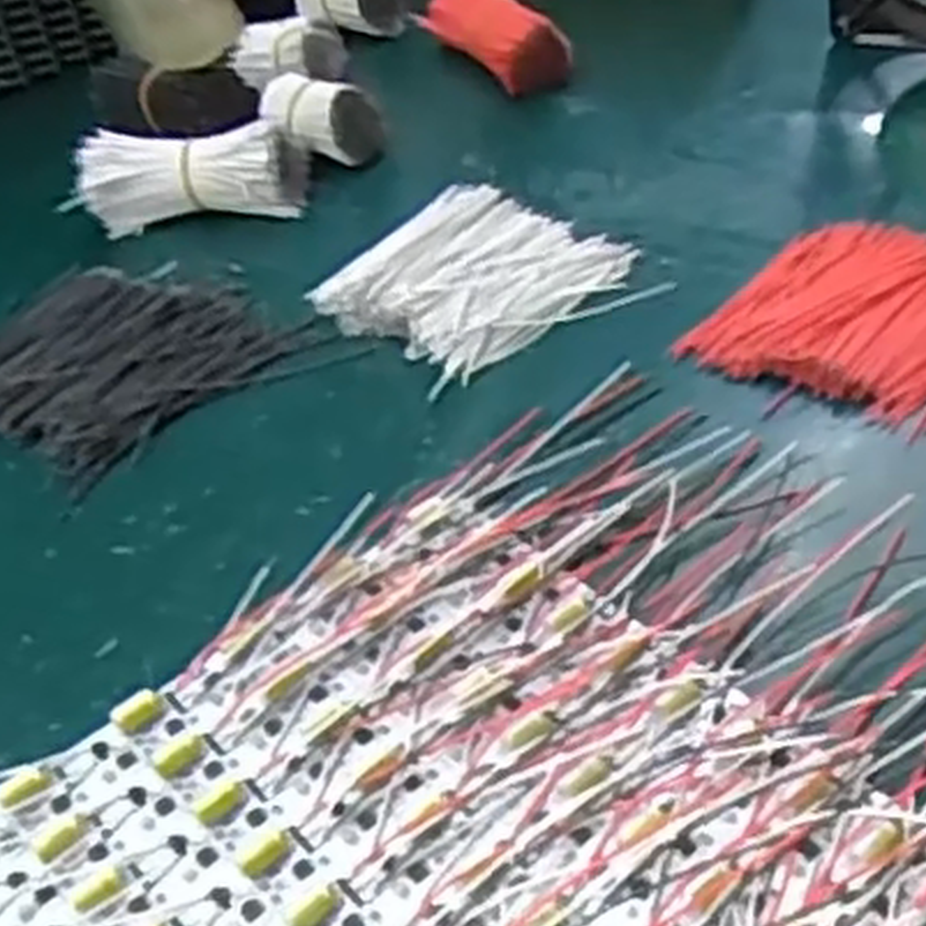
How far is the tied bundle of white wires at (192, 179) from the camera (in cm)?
56.7
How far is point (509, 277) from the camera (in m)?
0.505
